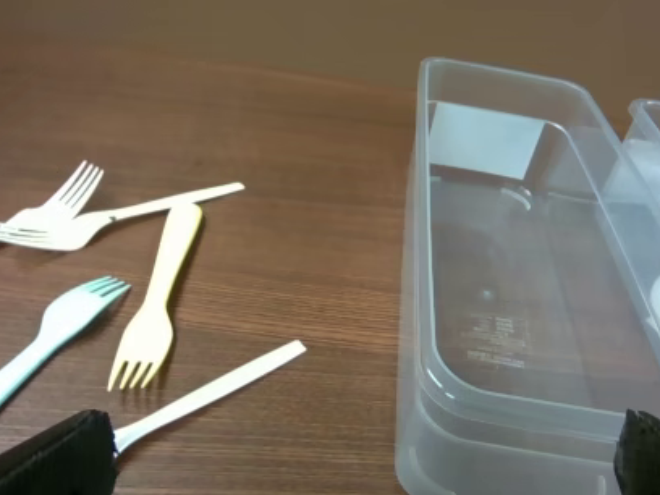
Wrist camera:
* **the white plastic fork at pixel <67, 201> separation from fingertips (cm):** 34.0
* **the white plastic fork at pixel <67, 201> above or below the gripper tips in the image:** above
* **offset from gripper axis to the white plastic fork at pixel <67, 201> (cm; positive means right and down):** (-20.6, 5.5)
